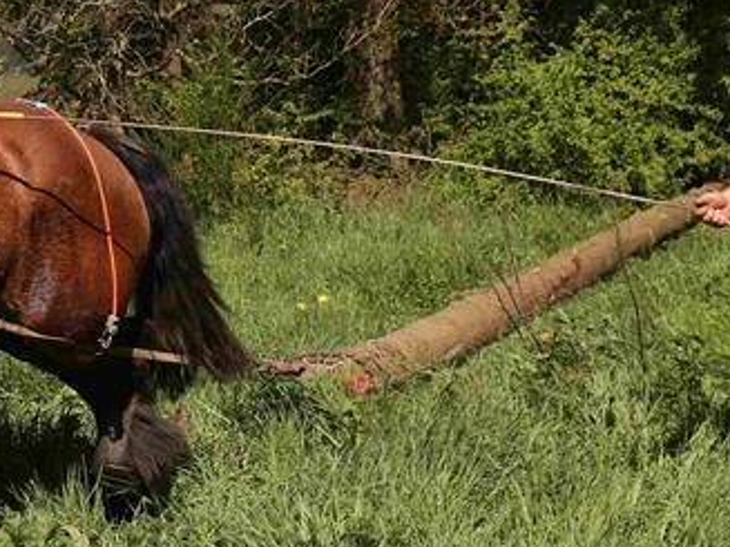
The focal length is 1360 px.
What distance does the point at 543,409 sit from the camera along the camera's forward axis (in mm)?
5678

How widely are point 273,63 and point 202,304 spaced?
30.9ft

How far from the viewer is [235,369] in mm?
5150

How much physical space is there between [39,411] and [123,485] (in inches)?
44.3

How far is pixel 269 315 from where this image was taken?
771 centimetres

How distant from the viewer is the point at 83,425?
18.0 ft

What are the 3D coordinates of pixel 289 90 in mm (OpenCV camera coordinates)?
(-819, -1968, 14631)

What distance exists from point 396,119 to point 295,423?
10137mm

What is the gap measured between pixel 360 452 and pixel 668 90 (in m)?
9.96

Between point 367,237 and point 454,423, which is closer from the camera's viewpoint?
point 454,423

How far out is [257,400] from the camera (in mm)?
5426

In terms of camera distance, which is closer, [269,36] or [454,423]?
[454,423]

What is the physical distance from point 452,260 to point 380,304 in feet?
2.91

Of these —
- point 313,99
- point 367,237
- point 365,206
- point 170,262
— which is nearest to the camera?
point 170,262

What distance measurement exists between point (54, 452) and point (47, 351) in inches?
26.7

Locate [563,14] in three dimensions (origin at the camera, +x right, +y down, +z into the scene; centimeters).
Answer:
(205, -274, 1484)

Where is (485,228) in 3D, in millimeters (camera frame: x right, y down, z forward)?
(853, -333, 10257)

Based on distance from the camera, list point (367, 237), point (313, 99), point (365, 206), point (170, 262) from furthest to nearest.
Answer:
1. point (313, 99)
2. point (365, 206)
3. point (367, 237)
4. point (170, 262)

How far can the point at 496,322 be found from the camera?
733 centimetres

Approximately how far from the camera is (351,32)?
1447 centimetres

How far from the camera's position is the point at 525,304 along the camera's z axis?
781cm

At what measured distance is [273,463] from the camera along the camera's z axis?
4.81 m
